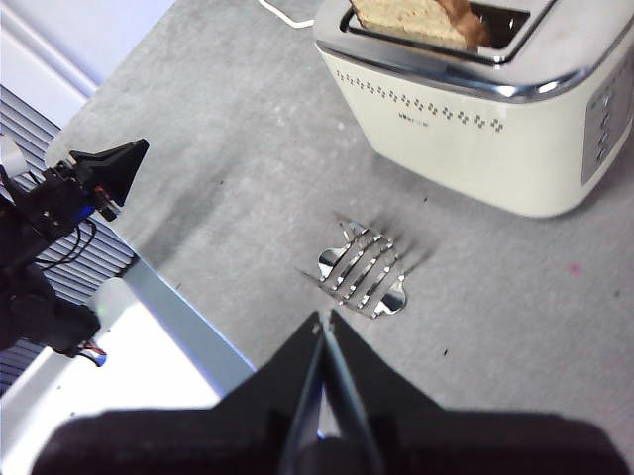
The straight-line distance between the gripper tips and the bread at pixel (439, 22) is 274 millimeters.
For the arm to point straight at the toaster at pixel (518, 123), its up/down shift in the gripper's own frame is 33 millimeters up.
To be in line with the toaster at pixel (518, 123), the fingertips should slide 131 millimeters to the right.
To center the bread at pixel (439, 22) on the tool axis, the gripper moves 80 millimeters to the right and 98 millimeters up.
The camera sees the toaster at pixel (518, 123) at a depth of 305 millimeters.
